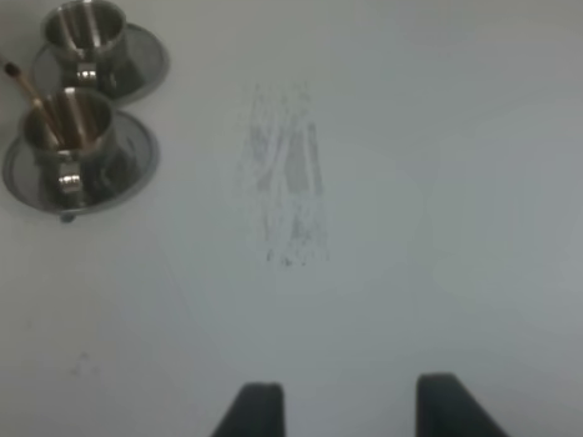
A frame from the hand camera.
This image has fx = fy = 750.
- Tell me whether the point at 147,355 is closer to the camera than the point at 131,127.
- yes
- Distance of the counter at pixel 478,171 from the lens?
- around 492 mm
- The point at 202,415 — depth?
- around 383 mm
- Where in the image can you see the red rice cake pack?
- not in the image
